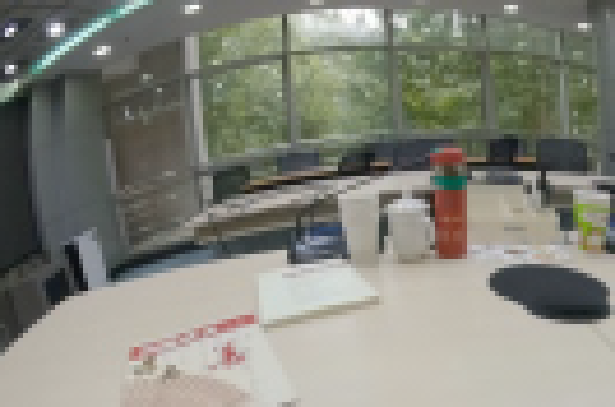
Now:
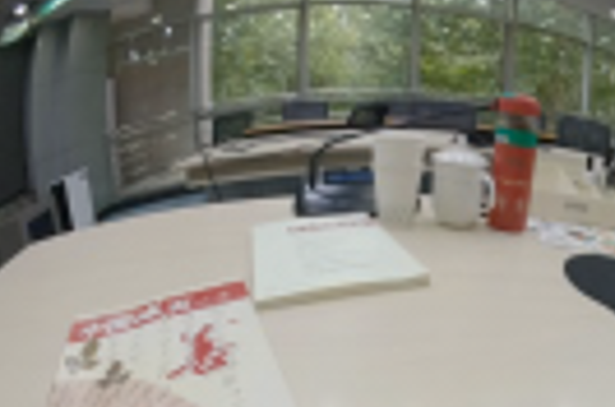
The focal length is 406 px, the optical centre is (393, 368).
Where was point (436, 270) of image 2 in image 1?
[389, 292]
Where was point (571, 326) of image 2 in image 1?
[480, 317]
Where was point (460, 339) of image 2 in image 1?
[394, 333]
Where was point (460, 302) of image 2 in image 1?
[400, 311]
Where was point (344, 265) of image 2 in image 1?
[322, 296]
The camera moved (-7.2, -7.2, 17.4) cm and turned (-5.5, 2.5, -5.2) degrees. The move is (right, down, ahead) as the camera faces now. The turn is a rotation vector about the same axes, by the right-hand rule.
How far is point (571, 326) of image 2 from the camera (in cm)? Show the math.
Same point in image 1: (480, 317)
Lens distortion: too large to triangulate
Depth ≈ 37.5 cm
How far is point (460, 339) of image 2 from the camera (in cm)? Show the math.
Same point in image 1: (394, 333)
Lens distortion: small
Without the rotation = (394, 333) rotated by (5.5, -2.5, 5.2) degrees = (381, 293)
Parallax in x = 381 - 460 = -79 px
Pixels from centre = 381 - 393 = -12 px
Depth = (focal length × move right - pixels from centre × move ahead) / parallax = (406 × (-7.2) - (-12) × 17.4) / (-79) = (-2923.2 - (-208.8)) / (-79) = -2714.4 / (-79) = 34.4 cm
